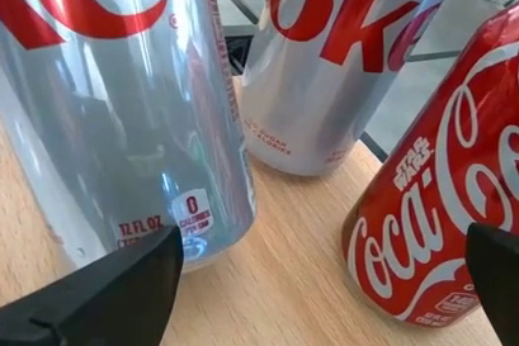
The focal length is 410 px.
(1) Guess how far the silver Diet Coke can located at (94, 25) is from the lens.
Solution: 0.092 metres
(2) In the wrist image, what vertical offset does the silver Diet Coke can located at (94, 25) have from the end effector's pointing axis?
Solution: up: 0.056 metres
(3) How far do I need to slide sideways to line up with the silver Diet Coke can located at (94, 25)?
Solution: left: 0.053 metres
